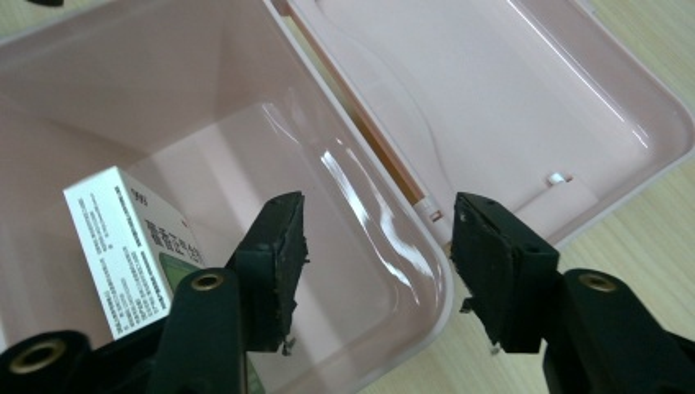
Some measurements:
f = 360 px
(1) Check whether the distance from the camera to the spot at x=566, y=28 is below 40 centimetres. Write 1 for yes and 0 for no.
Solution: 1
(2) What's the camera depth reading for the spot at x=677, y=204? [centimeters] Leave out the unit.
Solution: 27.6
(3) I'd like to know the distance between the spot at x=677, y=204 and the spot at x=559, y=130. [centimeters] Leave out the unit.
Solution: 16.5
